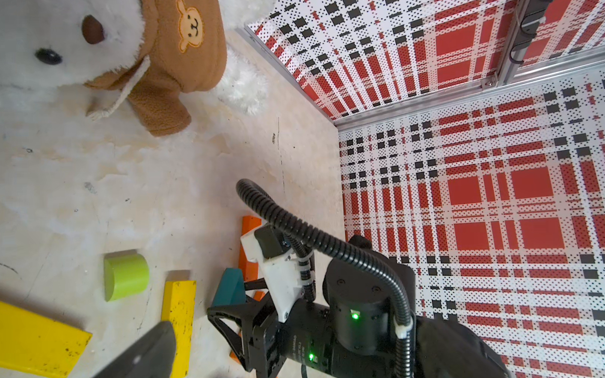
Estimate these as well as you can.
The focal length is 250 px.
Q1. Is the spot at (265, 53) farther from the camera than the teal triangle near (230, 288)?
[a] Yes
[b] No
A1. [a] Yes

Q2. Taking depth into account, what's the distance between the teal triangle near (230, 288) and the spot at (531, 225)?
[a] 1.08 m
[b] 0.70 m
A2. [b] 0.70 m

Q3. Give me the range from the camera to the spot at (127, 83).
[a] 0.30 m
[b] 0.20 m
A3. [b] 0.20 m

